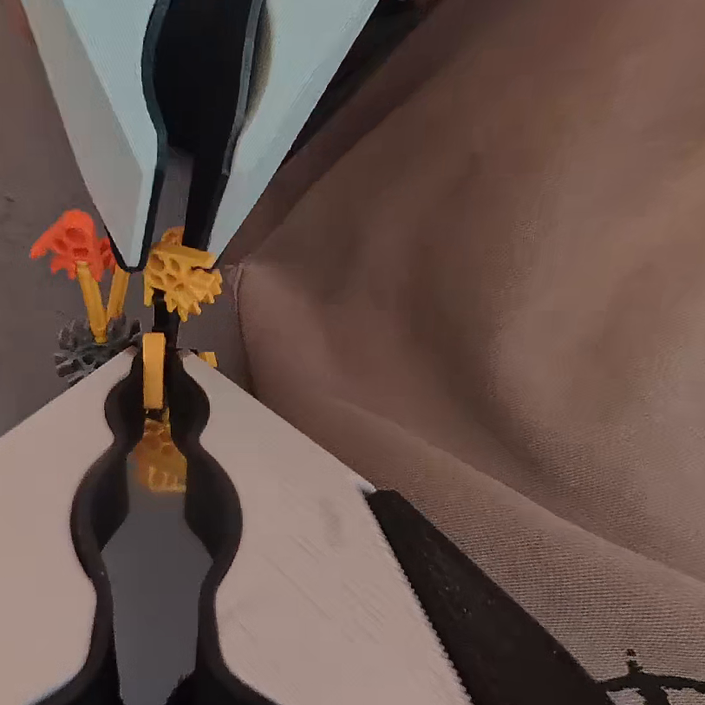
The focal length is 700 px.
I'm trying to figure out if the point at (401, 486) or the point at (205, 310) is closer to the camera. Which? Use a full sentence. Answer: Of the point at (401, 486) and the point at (205, 310), the lower depth value goes to the point at (401, 486).
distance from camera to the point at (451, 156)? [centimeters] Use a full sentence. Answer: From where the picture was taken, the point at (451, 156) is about 31.2cm away.
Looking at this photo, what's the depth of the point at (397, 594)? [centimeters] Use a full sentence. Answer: From the viewpoint of this photo, the point at (397, 594) is 8.2cm away.
